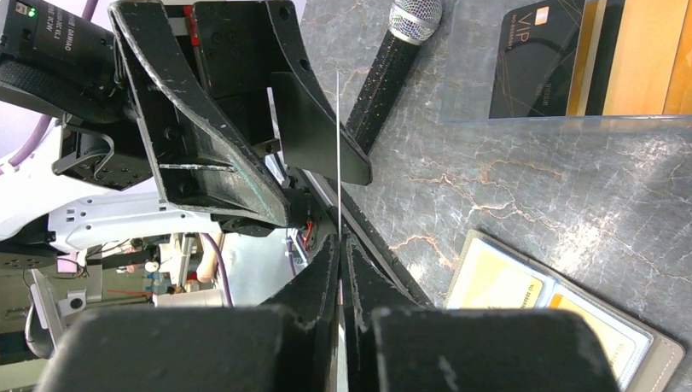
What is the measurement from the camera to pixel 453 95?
358 millimetres

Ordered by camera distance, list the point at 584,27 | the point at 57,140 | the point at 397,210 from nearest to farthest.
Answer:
1. the point at 584,27
2. the point at 57,140
3. the point at 397,210

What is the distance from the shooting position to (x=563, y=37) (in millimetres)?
242

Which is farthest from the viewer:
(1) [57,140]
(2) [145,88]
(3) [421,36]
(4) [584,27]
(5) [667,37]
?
(3) [421,36]

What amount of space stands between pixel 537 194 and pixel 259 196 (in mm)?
222

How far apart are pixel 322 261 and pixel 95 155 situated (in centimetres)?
26.5

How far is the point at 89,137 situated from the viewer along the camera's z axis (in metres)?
0.289

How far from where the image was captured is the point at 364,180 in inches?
7.79

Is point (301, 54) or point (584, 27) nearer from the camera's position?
point (301, 54)

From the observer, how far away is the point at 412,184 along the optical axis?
40.3 cm

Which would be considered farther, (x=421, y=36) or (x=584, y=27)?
(x=421, y=36)

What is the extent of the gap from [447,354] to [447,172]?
0.345 metres

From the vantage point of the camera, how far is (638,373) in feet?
0.712

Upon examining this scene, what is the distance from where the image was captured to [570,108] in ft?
0.789

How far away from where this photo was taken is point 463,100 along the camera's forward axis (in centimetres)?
34.7

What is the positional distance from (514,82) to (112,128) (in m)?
0.302

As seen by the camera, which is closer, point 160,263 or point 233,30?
point 233,30

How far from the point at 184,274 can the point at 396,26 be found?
1.313 meters

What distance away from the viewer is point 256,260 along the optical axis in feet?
2.620

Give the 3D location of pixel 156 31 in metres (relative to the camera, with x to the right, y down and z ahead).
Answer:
(-0.086, -0.075, 0.166)

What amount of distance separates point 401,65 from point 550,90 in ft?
0.554

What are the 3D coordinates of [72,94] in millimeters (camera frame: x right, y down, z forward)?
(-169, -63, 226)

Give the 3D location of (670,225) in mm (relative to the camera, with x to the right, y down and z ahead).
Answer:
(193, 18, 218)
